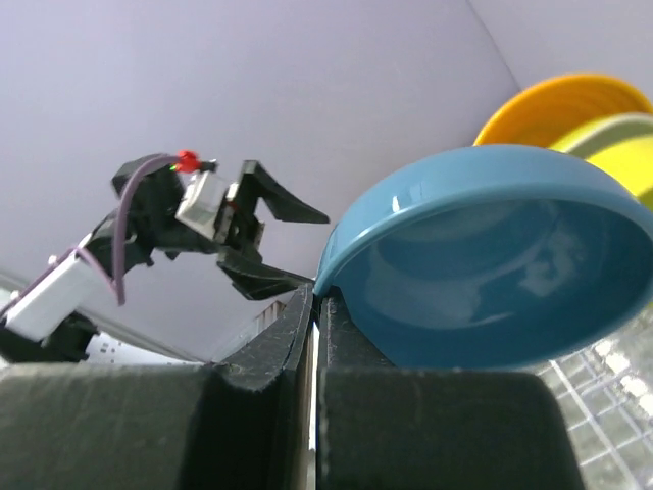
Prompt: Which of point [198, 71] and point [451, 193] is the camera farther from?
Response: point [198, 71]

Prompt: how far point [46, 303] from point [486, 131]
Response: 22.4 inches

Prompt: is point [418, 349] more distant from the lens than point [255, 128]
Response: nope

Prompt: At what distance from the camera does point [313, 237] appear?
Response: 36.2 inches

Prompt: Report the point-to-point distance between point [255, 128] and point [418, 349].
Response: 26.3 inches

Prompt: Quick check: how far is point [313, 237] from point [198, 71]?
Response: 16.1 inches

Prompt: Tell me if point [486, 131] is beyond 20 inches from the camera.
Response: nope

